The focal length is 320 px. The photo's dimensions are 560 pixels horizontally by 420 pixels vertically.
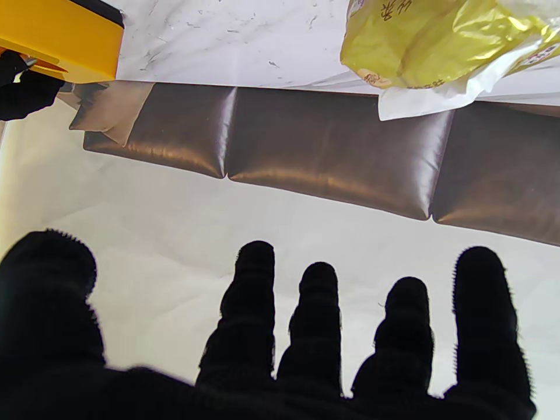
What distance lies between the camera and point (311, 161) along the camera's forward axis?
570mm

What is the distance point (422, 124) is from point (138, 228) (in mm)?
604

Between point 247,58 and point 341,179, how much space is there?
0.790ft

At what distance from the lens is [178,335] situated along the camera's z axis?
0.67 m

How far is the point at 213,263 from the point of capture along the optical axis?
64.3 cm

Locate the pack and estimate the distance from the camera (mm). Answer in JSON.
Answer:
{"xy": [444, 41], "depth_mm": 169}

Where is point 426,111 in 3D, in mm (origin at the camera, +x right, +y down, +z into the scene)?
(107, -72, 225)

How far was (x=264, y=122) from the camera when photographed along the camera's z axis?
2.001 feet

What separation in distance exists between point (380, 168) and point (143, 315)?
0.58m

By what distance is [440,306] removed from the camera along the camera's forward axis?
0.49m

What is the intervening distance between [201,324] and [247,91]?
47.2 cm

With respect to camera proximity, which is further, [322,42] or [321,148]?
[321,148]

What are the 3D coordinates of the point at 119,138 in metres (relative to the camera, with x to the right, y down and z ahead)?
(-0.362, -0.161, 0.745)

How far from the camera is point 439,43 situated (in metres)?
0.17

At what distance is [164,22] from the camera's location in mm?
392

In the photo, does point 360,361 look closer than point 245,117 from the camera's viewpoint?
Yes

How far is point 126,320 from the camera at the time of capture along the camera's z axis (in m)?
0.72

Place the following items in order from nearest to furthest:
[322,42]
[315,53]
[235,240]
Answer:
[322,42], [315,53], [235,240]
